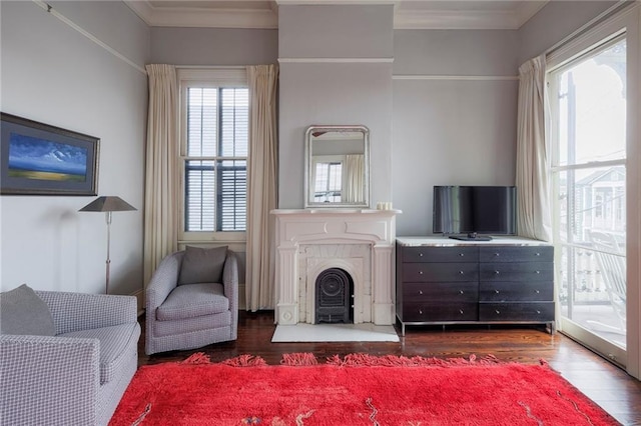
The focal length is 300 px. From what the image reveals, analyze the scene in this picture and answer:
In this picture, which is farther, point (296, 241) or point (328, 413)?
point (296, 241)

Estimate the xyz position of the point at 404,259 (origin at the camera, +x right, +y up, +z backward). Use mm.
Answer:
(857, -477, -3035)

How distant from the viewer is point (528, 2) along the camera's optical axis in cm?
329

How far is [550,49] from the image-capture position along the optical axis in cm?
312

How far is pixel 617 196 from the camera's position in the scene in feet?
8.38

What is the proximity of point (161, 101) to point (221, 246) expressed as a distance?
189cm

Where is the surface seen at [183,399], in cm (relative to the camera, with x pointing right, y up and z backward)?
(-92, -126, -200)

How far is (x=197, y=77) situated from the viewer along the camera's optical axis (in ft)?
12.0

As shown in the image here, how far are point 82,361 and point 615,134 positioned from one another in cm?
418

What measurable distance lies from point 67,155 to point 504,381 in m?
3.95

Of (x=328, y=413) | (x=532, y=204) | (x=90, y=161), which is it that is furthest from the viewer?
(x=532, y=204)

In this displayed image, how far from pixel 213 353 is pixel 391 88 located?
10.5 feet

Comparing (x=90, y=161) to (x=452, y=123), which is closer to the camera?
(x=90, y=161)

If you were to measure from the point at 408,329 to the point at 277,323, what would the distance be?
138 cm

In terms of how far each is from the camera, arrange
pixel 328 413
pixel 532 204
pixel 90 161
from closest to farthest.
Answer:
pixel 328 413, pixel 90 161, pixel 532 204

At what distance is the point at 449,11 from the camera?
3494mm

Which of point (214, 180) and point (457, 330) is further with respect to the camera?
point (214, 180)

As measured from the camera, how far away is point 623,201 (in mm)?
2490

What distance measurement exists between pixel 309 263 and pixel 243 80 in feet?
7.88

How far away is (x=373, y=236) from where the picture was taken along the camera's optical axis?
3213 mm

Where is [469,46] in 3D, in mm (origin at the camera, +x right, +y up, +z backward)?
(1826, 2048, -3639)

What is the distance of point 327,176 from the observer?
3.31 metres

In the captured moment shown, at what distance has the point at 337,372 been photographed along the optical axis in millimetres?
2309
